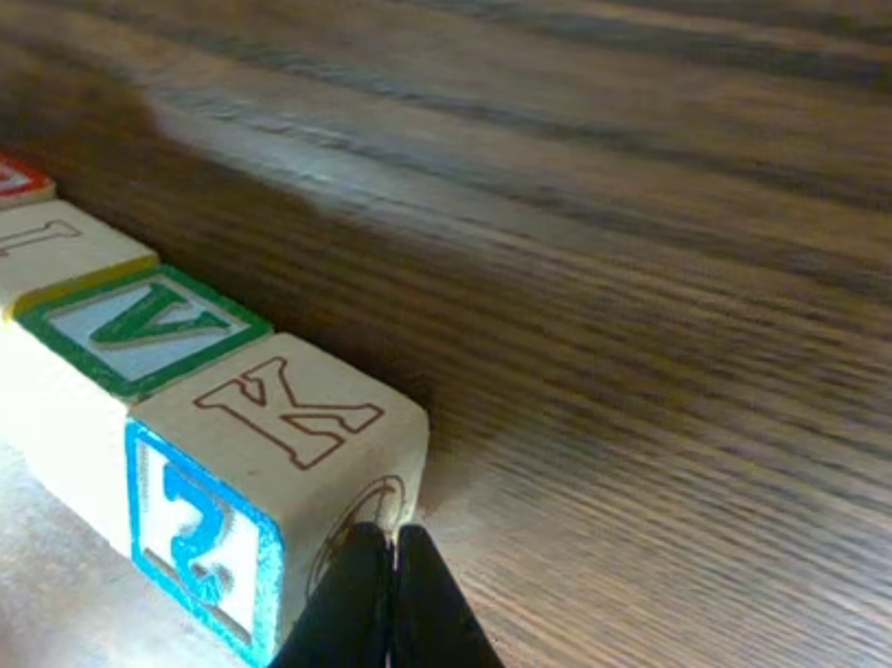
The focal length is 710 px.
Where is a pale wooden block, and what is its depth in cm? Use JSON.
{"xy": [275, 443], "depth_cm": 9.2}
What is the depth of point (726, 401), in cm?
8.2
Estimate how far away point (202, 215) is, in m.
0.124
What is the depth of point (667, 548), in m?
0.093
